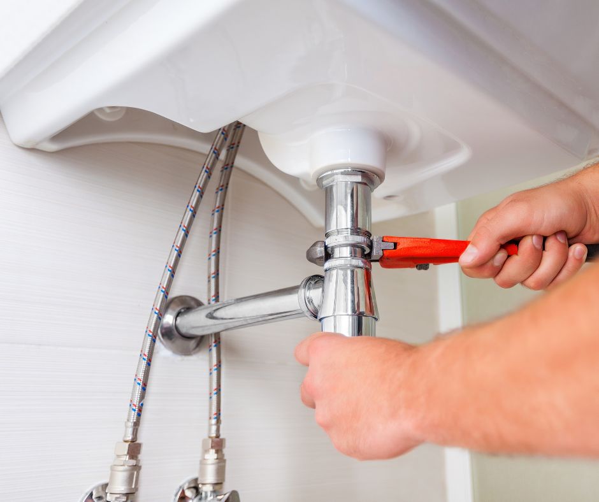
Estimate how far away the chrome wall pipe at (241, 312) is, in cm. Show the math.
Endpoints: (158, 330), (321, 305)
Real span ≈ 14.7 cm
Span in the image = √((321 - 158)² + (330 - 305)²) = 165 px
Focal length ≈ 540 px
Distance = focal length · real span / span in the image = 540 · 14.7 / 165 = 48.1 cm
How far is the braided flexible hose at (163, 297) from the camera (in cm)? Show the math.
Endpoints: (219, 129), (123, 441)
Real span ≈ 29.3 cm
Span in the image = √((219 - 123)² + (441 - 129)²) = 326 px
Distance = focal length · real span / span in the image = 540 · 29.3 / 326 = 48.5 cm
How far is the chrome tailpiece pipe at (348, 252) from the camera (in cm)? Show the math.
Endpoints: (348, 169), (348, 336)
Real span ≈ 12.7 cm
Span in the image = 336 - 169 = 167 px
Distance = focal length · real span / span in the image = 540 · 12.7 / 167 = 41.1 cm
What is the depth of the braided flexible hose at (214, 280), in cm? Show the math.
Endpoints: (234, 125), (208, 437)
Real span ≈ 31.8 cm
Span in the image = √((234 - 208)² + (437 - 125)²) = 313 px
Distance = focal length · real span / span in the image = 540 · 31.8 / 313 = 54.9 cm
